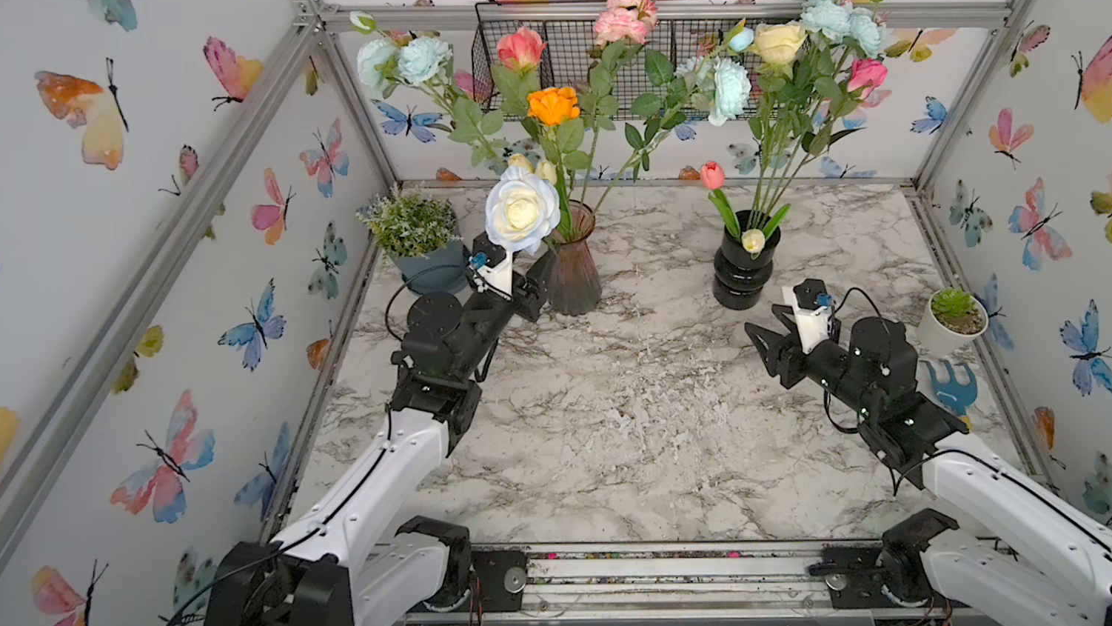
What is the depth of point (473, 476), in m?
0.847
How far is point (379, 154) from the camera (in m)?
1.175
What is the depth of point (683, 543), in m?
0.785
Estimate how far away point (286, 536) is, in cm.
43.4
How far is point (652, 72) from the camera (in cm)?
72.2
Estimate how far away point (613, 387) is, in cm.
93.5
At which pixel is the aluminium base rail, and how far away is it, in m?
(576, 581), 0.766 m
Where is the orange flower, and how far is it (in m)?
(554, 105), 0.814 m
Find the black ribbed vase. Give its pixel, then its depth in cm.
(745, 253), 78.7 cm
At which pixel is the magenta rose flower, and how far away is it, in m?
(868, 74), 0.782 m
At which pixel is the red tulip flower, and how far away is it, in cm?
(714, 175), 82.3 cm
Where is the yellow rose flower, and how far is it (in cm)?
(776, 44), 78.5 cm
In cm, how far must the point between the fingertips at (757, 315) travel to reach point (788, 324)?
4.4
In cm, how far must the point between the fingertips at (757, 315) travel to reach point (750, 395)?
19.1
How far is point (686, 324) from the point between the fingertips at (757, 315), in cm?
22.2
